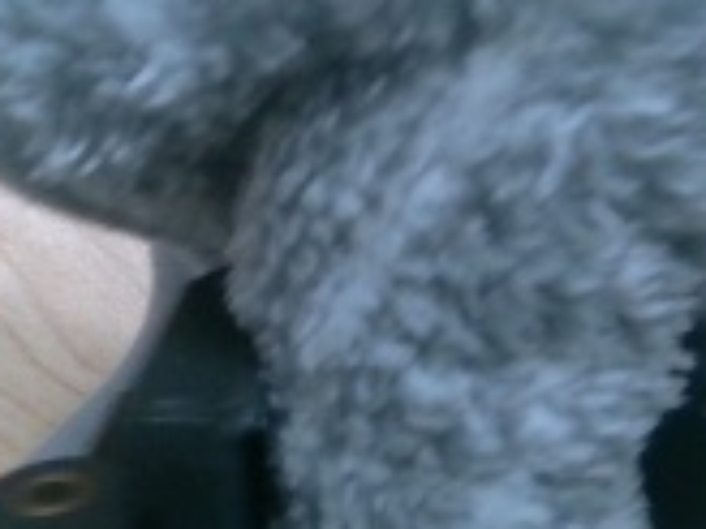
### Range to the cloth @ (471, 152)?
~7.2 cm

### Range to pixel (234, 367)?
~8.0 cm

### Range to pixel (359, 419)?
~7.6 cm

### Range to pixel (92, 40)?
~7.5 cm

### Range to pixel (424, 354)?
~7.4 cm

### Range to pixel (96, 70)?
~7.6 cm

